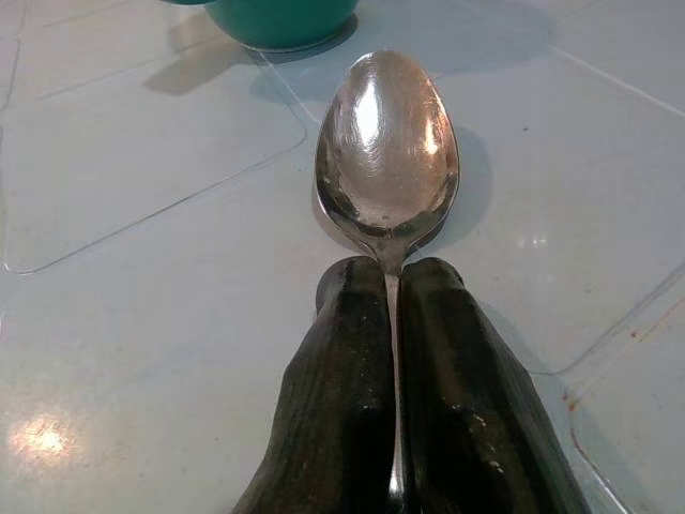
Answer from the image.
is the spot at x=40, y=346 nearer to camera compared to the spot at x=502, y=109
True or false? true
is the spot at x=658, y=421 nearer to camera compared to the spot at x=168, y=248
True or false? true
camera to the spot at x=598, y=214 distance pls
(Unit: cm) I'd estimate 11.9 centimetres.
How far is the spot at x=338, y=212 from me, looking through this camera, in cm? It's 12.5 centimetres away.
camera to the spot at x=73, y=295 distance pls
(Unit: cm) Around 11.9 centimetres.
